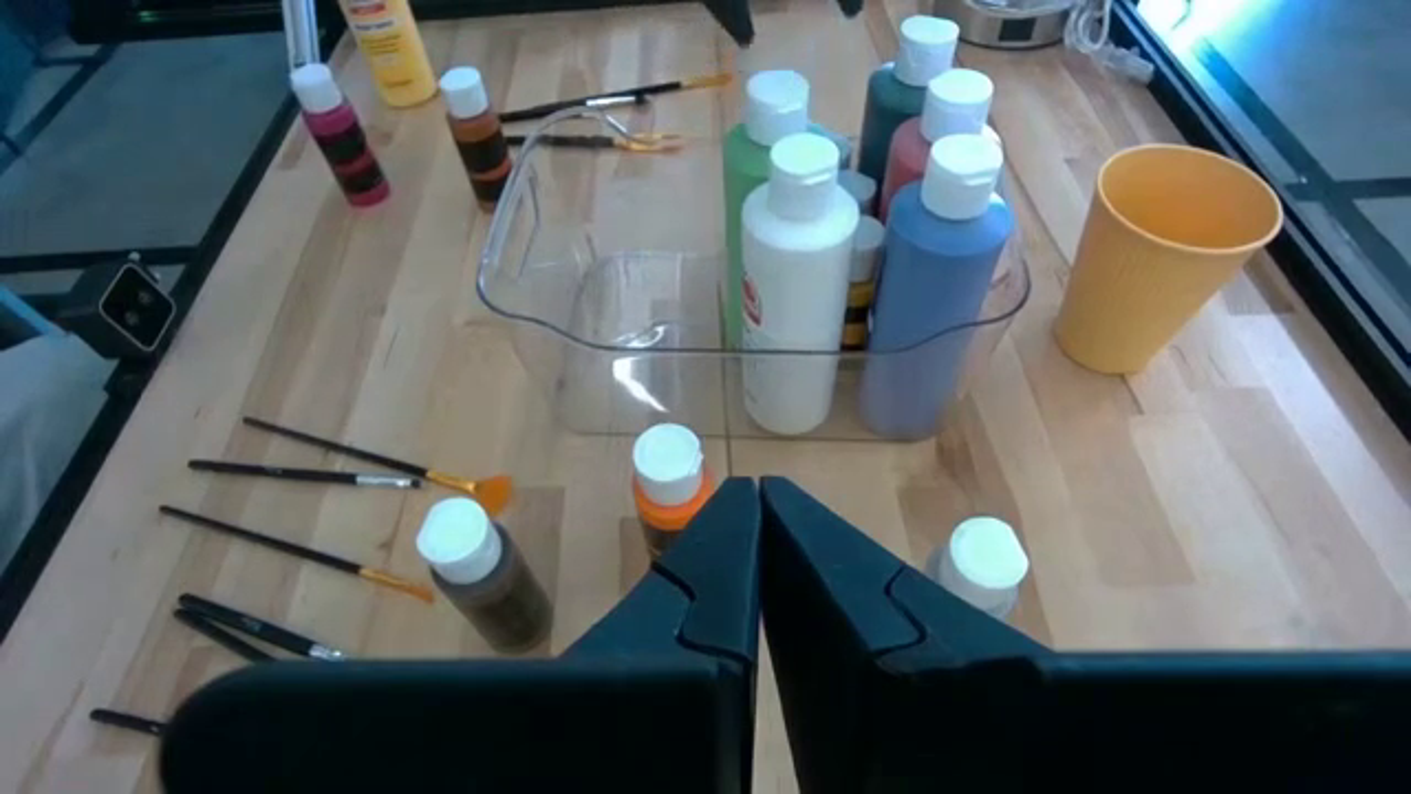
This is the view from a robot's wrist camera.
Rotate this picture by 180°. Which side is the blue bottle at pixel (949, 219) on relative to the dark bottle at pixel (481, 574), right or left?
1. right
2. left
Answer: 2
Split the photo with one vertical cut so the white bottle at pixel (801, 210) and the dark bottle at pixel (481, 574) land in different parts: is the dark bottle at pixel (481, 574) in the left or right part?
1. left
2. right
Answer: 1
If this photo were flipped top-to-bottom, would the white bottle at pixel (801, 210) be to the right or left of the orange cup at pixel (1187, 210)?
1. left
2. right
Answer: 1
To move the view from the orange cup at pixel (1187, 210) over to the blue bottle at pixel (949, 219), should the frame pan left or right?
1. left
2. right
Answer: 1
